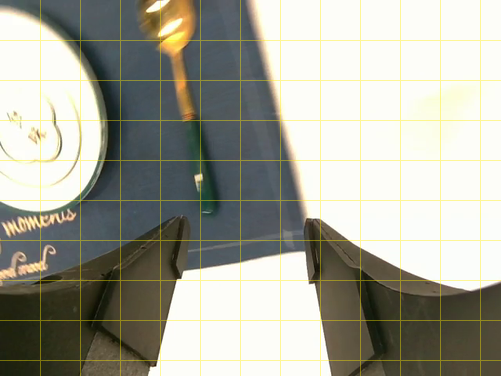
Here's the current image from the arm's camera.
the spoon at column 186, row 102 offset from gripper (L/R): left 0.05 metres
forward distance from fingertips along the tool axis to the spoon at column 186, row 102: 0.13 metres
